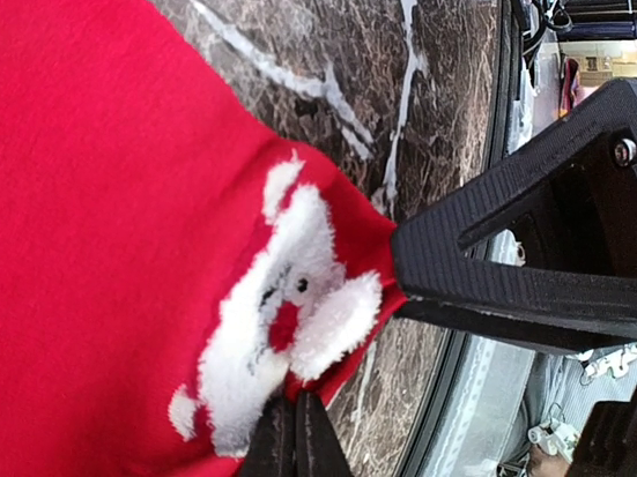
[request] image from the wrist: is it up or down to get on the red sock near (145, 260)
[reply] It has to go up to point at the red sock near (145, 260).
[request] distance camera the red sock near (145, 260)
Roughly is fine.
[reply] The red sock near (145, 260) sits about 6 cm away.
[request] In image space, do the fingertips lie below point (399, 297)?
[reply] Yes.
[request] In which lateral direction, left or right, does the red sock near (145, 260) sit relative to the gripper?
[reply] left
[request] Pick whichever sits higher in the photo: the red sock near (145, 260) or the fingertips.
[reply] In the photo, the red sock near (145, 260) appears higher than the fingertips.
